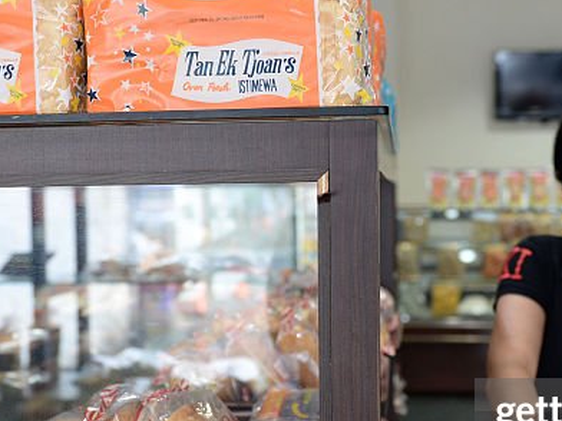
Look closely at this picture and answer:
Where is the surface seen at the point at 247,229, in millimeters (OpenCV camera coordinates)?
(-103, 63, 2940)

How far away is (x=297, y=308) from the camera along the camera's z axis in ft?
5.91

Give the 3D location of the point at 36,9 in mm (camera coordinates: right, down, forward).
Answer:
(-248, -204, 984)

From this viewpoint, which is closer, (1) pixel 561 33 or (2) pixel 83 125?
(2) pixel 83 125

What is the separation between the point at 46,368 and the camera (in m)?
2.10

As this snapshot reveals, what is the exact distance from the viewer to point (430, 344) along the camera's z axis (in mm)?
6391

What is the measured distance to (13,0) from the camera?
982 mm

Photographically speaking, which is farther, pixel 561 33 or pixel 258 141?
pixel 561 33

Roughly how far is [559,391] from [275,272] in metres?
0.95

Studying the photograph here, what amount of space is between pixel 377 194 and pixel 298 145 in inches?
3.5

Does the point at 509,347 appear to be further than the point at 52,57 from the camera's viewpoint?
Yes

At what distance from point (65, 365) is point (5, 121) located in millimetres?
1281

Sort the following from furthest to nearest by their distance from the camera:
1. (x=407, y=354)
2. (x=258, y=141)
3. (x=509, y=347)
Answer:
1. (x=407, y=354)
2. (x=509, y=347)
3. (x=258, y=141)

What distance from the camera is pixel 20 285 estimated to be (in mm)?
2100

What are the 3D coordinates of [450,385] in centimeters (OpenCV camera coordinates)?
(119, 123, 645)

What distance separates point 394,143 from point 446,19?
20.7 feet

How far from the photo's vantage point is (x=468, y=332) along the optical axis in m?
6.38

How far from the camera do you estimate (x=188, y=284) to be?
96.6 inches

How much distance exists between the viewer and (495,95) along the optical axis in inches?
301

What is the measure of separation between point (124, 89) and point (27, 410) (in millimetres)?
804

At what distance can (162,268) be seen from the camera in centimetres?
253

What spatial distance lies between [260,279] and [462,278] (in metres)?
4.32

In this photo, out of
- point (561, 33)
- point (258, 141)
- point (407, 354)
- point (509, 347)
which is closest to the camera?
point (258, 141)
